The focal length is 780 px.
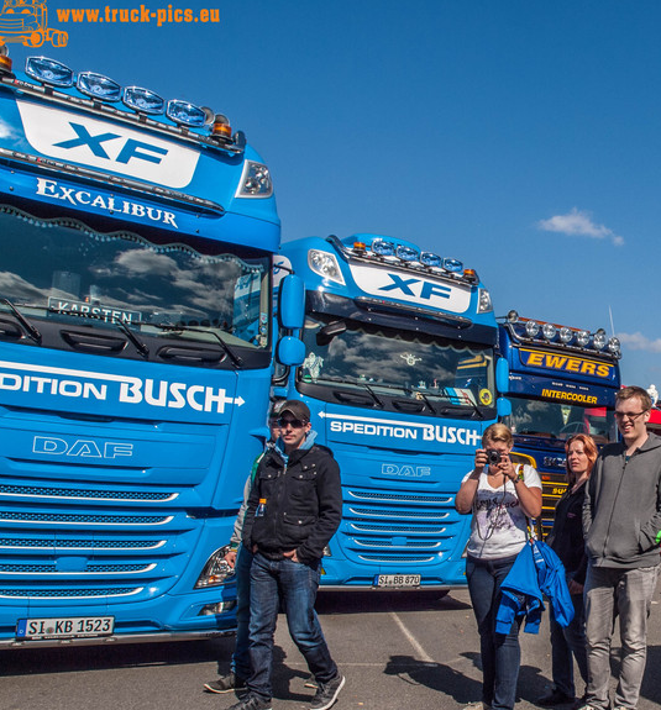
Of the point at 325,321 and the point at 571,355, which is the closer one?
the point at 325,321

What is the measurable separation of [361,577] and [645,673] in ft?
8.38

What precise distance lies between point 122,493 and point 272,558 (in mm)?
1129

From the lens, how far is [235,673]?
15.8 feet

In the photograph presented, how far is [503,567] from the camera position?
4.57 meters

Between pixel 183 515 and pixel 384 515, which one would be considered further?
pixel 384 515

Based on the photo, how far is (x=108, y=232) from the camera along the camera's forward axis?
5.37m

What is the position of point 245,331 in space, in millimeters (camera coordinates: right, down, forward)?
(-637, -176, 5804)

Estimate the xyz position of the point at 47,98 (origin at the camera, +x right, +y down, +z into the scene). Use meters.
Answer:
(-1.94, -1.76, 5.34)

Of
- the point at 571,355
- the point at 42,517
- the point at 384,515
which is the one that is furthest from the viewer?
the point at 571,355

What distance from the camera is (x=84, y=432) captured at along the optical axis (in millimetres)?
4889

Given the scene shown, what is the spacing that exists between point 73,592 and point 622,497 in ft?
11.1

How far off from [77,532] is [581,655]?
3.24 m

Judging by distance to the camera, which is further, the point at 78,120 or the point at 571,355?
the point at 571,355

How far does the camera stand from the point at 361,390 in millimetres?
7318

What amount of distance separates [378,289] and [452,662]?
3.57 meters

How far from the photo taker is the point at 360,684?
527cm

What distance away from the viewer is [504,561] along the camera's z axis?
4564 millimetres

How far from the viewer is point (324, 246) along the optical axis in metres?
7.85

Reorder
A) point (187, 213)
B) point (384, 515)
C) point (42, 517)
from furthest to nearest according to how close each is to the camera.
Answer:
point (384, 515), point (187, 213), point (42, 517)

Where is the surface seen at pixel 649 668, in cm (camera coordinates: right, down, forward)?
(245, 241, 594)

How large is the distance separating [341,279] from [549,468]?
4.71m

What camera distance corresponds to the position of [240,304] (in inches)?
231
